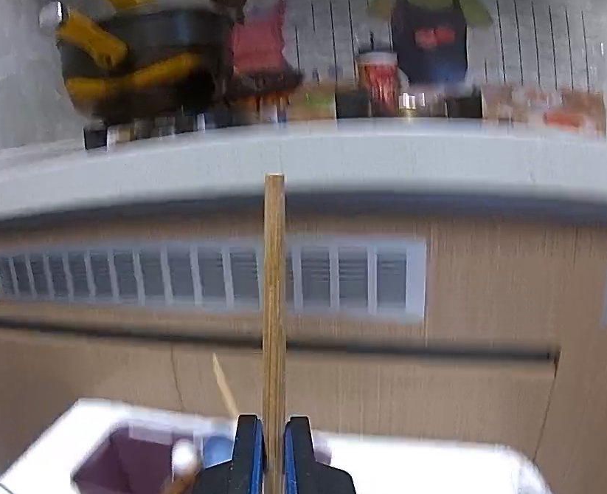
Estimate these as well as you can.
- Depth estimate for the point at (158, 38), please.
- About 604 mm
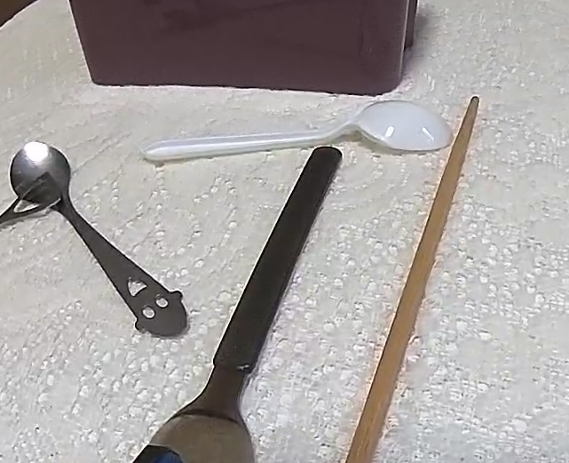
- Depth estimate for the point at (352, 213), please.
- About 192 mm
